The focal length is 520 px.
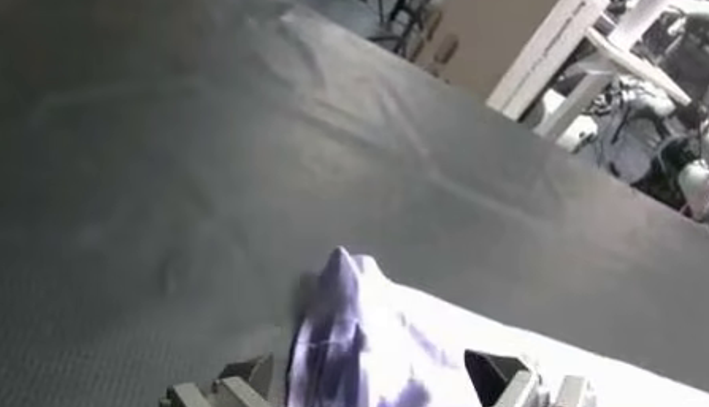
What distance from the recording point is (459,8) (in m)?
1.717

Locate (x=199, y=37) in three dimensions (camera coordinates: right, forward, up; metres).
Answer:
(-0.117, 0.399, 0.124)

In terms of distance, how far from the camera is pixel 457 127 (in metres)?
0.521

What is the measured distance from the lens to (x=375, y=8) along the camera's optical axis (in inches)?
129.63

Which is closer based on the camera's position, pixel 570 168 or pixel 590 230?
pixel 590 230

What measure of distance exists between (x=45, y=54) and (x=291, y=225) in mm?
171

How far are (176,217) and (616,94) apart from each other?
2349 millimetres

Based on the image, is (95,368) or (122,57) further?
(122,57)

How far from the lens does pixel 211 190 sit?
0.292 metres

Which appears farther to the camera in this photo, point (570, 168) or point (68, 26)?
point (570, 168)

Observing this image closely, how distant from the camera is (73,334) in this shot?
198mm

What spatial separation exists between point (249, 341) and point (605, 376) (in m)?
0.251

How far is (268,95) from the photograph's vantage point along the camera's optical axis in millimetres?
391

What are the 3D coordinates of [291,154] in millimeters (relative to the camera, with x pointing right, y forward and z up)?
(-43, 355, 33)

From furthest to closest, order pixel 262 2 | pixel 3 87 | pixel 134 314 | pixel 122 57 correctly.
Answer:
pixel 262 2
pixel 122 57
pixel 3 87
pixel 134 314

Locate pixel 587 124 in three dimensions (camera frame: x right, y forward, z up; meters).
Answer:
(1.311, 2.961, 0.441)

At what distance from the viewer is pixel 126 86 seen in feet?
1.043

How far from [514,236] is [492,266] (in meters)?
0.061

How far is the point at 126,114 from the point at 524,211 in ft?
1.097

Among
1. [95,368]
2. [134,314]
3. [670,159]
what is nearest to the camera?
[95,368]

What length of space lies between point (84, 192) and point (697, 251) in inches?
26.63

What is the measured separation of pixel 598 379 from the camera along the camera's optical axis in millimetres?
338

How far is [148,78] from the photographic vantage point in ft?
1.094
